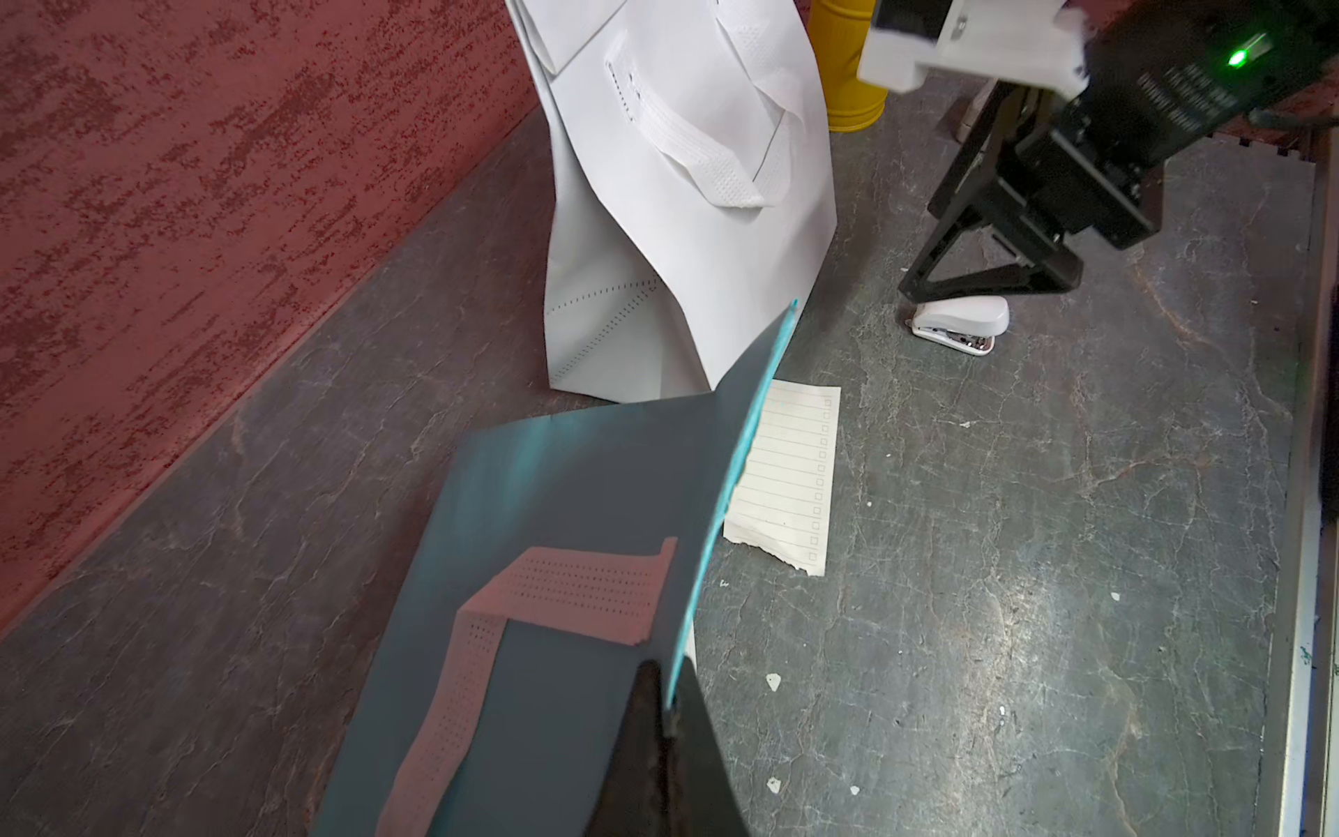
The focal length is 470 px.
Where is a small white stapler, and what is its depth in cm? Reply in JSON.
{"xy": [964, 323], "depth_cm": 34.8}
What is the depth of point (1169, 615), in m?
0.282
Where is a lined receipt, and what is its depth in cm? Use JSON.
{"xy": [783, 492], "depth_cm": 33.3}
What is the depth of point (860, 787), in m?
0.260
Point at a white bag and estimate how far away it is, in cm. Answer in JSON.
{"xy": [681, 94], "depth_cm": 24.8}
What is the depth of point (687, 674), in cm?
8.8
